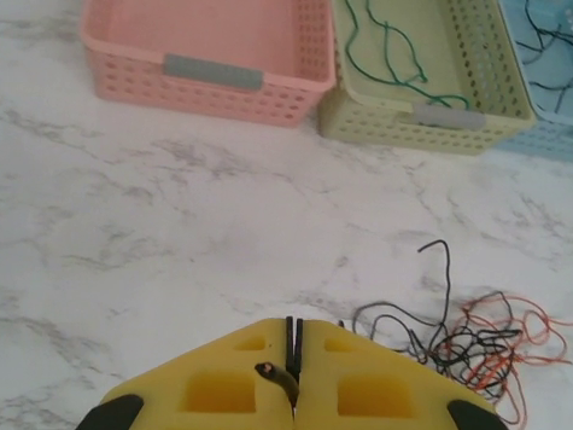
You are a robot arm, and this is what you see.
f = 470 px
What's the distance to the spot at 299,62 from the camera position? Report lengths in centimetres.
48.8 cm.
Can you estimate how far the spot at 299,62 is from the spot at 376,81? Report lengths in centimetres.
9.8 cm.
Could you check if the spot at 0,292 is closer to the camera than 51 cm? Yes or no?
Yes.
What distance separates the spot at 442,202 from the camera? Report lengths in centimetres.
49.3 cm.
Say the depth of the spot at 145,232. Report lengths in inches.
15.4 in.
